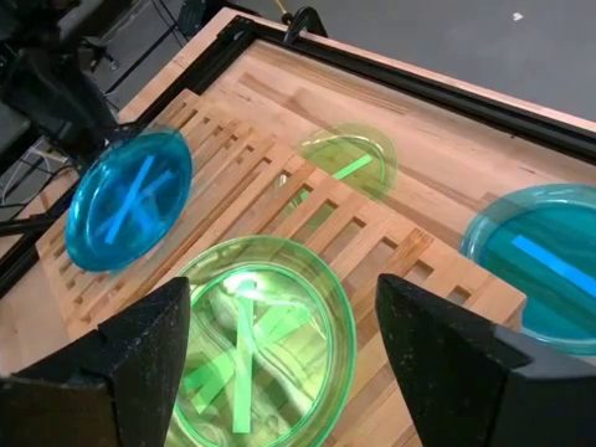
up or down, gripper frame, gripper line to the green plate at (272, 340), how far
Down 10.8cm
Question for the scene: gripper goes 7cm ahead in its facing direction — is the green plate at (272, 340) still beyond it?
Yep
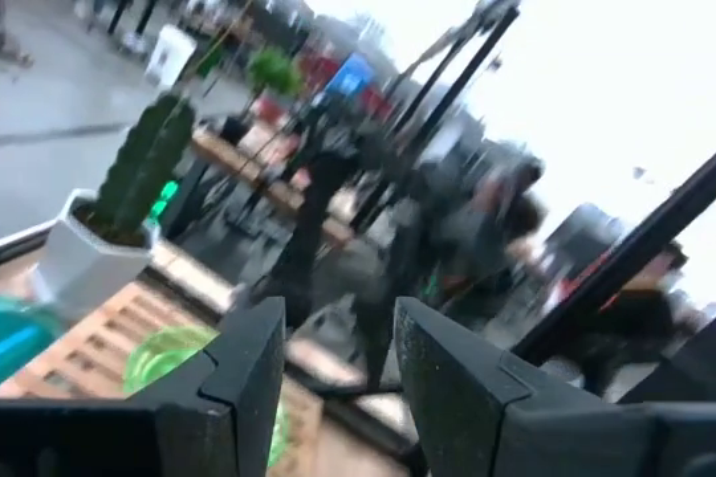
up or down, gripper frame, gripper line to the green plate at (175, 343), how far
Down 18.9cm
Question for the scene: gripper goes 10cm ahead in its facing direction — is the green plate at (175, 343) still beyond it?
Yep
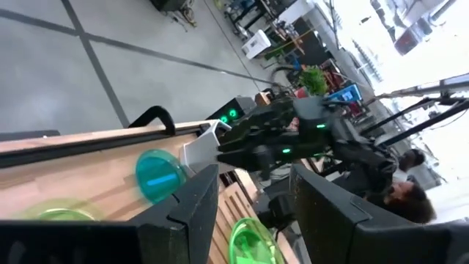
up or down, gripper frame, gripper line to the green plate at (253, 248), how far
Down 29.2cm
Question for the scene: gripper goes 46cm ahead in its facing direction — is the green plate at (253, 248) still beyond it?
Nope
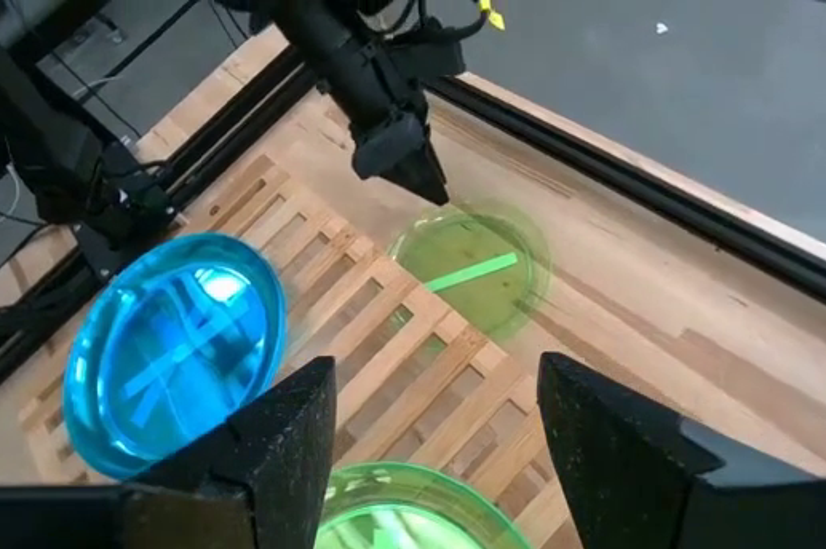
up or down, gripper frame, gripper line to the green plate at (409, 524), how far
Down 13.1cm
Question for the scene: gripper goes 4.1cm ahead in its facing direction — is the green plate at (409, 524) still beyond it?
Yep
